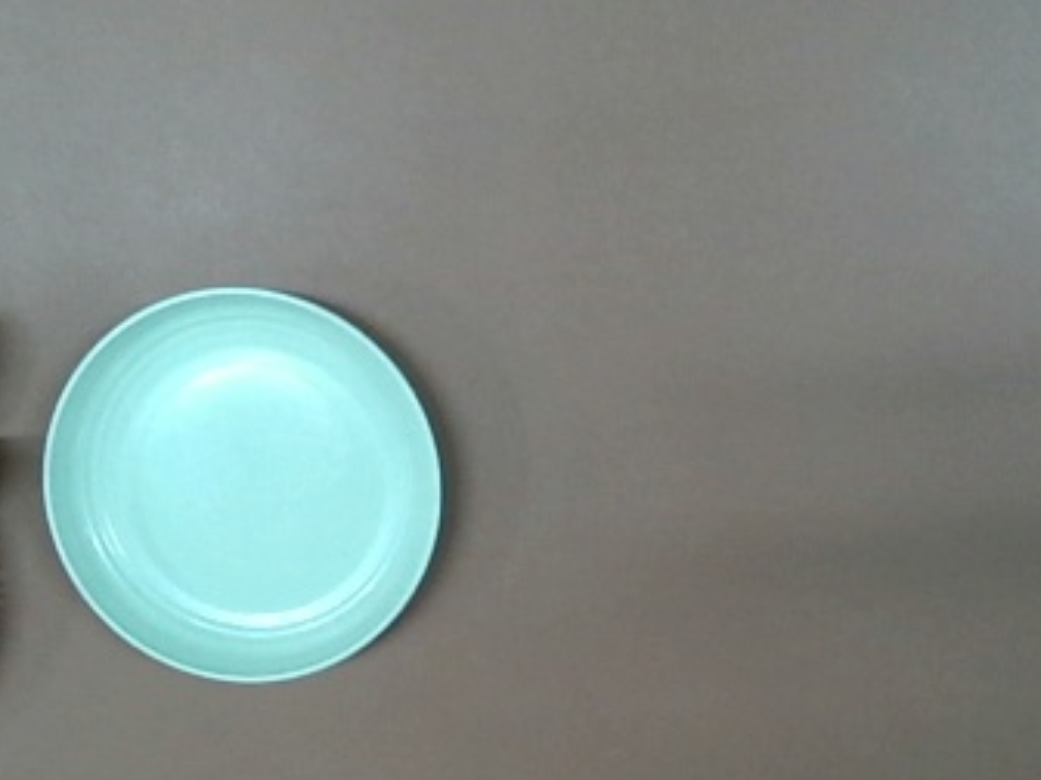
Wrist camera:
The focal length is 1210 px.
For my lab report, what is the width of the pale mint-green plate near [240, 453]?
19.8 cm.
